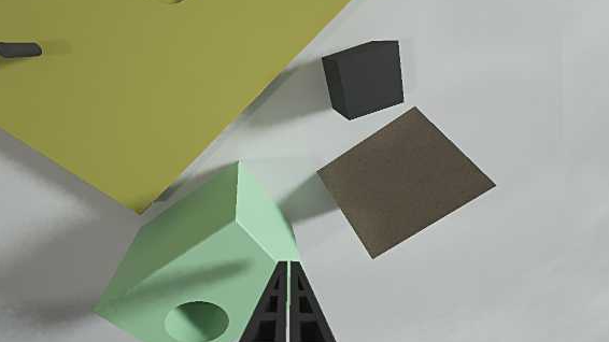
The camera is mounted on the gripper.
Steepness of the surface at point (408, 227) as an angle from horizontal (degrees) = 55
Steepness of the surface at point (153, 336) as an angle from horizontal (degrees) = 0
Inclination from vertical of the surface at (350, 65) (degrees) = 90
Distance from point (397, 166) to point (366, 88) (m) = 0.050
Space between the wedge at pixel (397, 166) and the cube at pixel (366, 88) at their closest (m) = 0.019
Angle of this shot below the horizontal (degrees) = 63
